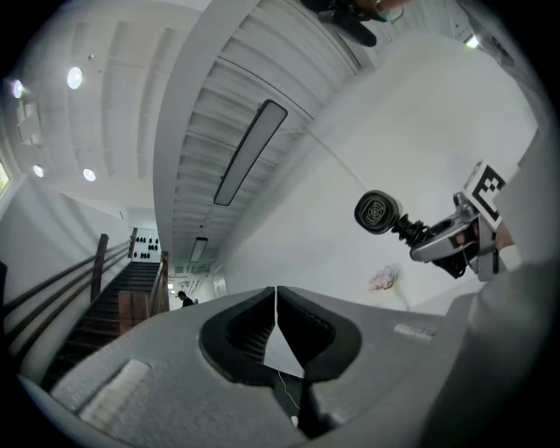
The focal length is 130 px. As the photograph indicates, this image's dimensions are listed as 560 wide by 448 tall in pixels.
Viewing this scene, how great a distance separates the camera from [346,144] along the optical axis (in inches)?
37.68

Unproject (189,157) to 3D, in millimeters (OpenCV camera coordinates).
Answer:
(-980, -705, 1217)

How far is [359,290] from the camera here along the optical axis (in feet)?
2.549

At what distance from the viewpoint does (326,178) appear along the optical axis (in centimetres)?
109.8

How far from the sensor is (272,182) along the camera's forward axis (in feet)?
5.659

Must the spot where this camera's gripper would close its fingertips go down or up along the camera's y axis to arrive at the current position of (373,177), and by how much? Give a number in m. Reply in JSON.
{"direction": "up", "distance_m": 0.370}

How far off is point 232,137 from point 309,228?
47.99 inches

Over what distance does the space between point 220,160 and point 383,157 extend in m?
1.586

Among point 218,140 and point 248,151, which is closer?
point 248,151

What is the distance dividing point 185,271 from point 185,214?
295.5 cm

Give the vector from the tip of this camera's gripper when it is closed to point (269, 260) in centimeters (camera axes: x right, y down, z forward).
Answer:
(-12.2, 42.6, 148.3)

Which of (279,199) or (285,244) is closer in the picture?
(285,244)

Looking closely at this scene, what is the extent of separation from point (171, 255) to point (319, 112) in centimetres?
409.7

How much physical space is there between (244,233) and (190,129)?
5.410 feet

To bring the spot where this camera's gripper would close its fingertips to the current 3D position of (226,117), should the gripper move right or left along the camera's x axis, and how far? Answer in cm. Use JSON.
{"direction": "left", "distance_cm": 50.4}

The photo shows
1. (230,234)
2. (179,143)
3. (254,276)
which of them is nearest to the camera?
(179,143)

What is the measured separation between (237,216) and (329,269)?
1.873m

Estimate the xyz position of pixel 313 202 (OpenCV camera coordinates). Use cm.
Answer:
(32.5, -17.6, 118.5)

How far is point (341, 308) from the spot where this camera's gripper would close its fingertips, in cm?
5.2

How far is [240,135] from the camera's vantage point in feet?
3.981

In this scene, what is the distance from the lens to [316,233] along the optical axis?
112.6 cm

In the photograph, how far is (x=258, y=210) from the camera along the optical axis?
1918 millimetres

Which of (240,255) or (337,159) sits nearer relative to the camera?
(337,159)

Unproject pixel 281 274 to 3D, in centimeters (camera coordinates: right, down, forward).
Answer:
(3.3, 58.4, 140.1)

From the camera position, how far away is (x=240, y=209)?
223.0cm

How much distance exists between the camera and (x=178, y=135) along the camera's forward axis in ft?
3.098

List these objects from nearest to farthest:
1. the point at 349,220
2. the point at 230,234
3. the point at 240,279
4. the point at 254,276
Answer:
1. the point at 349,220
2. the point at 254,276
3. the point at 240,279
4. the point at 230,234
